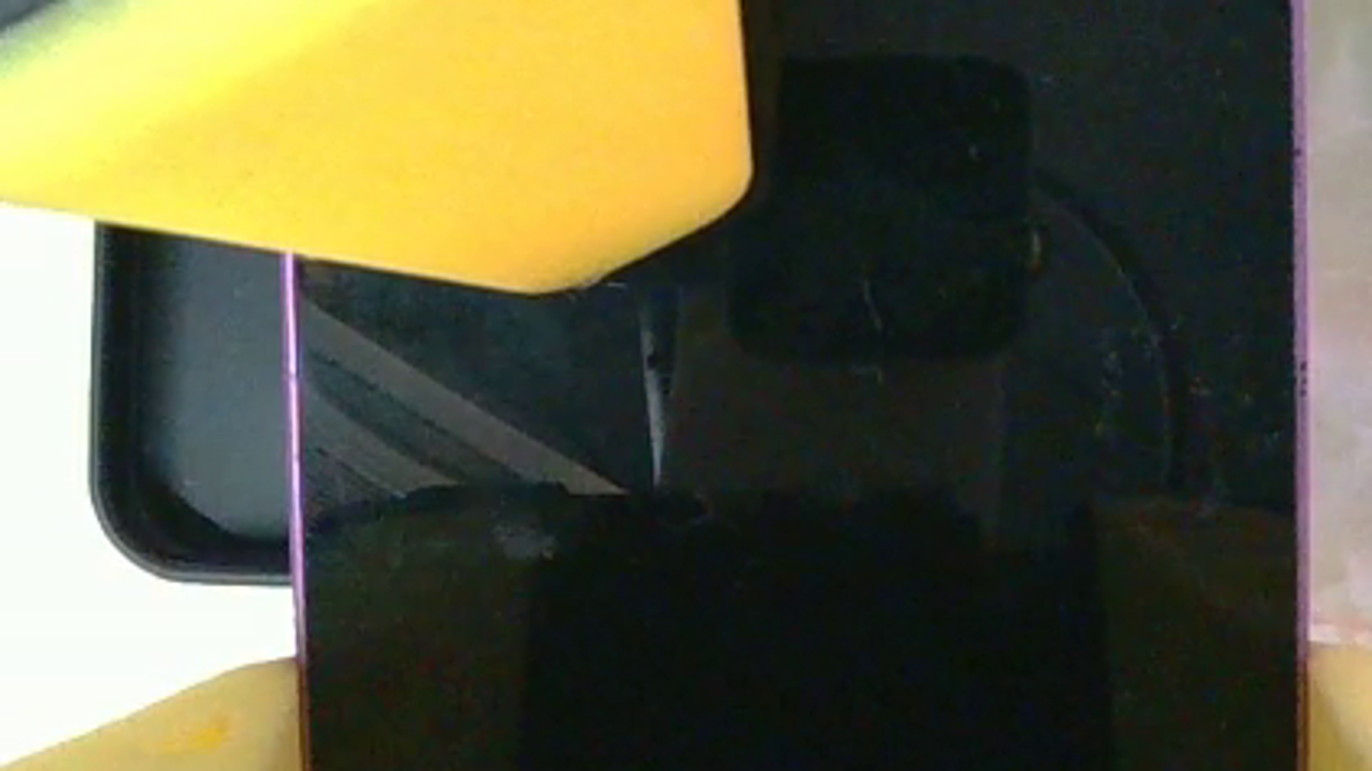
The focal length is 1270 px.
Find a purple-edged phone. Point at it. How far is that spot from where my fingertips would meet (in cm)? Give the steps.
Where the fingertips would meet: pixel (806, 732), depth: about 9.3 cm
Purple-edged phone: pixel (1002, 105), depth: about 8.5 cm
Ahead = object depth - fingertip depth = 8.5 - 9.3 = -0.8 cm
Right of the fingertips: about 1.3 cm
Down from the fingertips: about -4.5 cm
Total distance = sqrt(ahead^2 + right^2 + down^2) = sqrt((-0.8)^2 + 1.3^2 + (-4.5)^2) = 4.8 cm
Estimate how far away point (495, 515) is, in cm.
8.5
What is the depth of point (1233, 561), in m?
0.084
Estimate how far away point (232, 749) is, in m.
0.078
